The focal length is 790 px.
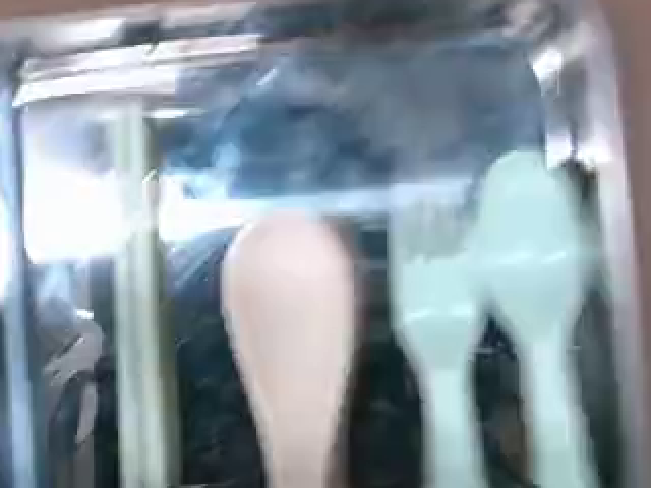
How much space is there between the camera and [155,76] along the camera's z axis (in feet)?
0.84

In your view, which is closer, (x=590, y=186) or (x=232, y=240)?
(x=590, y=186)

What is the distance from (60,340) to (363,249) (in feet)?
0.33

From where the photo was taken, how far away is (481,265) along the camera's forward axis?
0.23 meters

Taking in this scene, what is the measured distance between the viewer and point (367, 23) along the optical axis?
24.1 centimetres

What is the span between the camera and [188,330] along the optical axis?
0.25 m

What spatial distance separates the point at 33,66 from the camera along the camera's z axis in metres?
0.26

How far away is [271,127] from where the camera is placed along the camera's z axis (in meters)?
0.25

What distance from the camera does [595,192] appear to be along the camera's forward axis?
0.22 meters

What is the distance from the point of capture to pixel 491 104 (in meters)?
0.24

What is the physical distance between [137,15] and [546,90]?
0.13m

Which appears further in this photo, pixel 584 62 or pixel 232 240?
pixel 232 240

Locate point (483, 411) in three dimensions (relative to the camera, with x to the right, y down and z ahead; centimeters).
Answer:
(4.8, 5.0, 23.4)

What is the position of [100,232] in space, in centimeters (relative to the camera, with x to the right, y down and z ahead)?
(-7.1, -0.4, 25.8)

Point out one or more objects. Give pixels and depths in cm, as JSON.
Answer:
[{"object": "spoons", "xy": [293, 354], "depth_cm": 23.6}, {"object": "thin chopsticks", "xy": [133, 334], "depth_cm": 25.5}]

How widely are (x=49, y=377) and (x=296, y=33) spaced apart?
0.13m

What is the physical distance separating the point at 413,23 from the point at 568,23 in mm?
46
